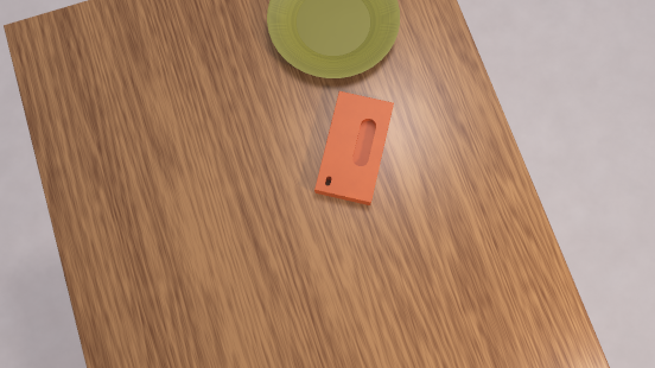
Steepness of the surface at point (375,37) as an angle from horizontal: 22 degrees
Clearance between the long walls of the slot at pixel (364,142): 19 mm
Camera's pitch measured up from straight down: 16 degrees
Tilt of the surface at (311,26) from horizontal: 0 degrees
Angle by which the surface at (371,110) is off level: 0 degrees
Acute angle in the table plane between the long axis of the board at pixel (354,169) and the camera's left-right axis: 77 degrees
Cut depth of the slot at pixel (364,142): 9 mm
